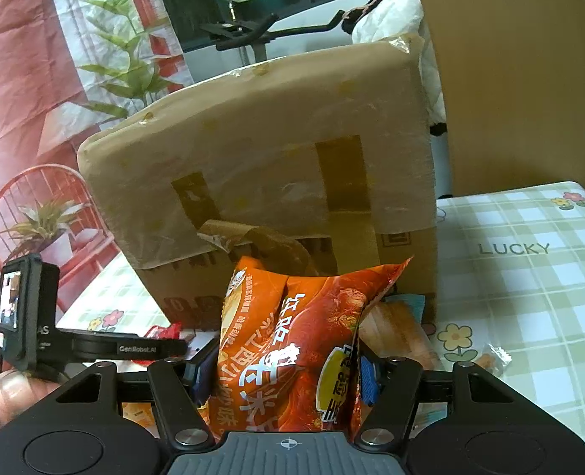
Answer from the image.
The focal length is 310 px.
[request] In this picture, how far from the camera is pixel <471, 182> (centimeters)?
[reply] 55.9 centimeters.
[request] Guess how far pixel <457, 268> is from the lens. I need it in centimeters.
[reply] 30.0 centimeters.
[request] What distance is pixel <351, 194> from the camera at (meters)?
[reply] 0.205 meters.
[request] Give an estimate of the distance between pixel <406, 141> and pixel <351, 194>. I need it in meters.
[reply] 0.051 meters.
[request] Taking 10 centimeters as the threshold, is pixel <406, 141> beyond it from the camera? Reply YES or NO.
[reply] YES.
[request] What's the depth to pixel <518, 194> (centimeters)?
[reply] 38.7 centimeters.
